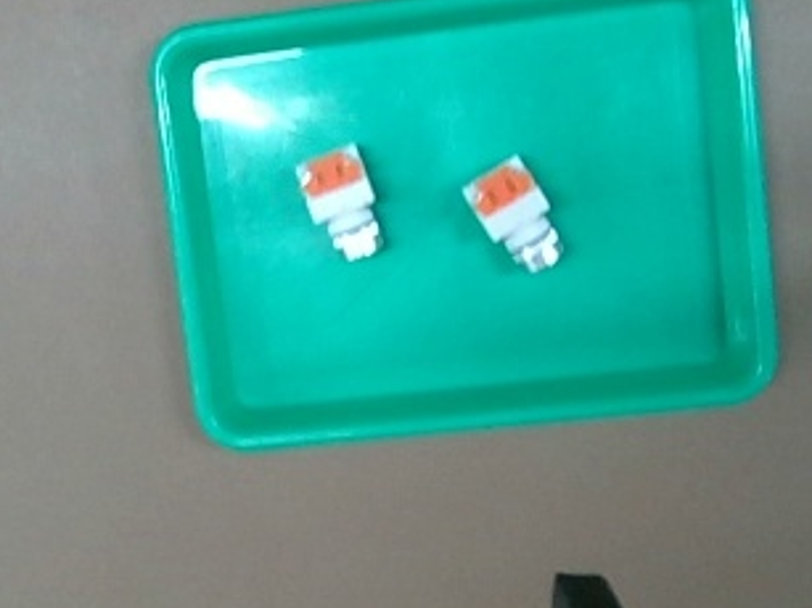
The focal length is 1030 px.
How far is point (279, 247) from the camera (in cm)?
62.2
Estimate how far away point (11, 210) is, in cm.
63.0
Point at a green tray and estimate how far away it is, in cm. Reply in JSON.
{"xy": [599, 75], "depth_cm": 59.5}
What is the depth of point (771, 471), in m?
0.61
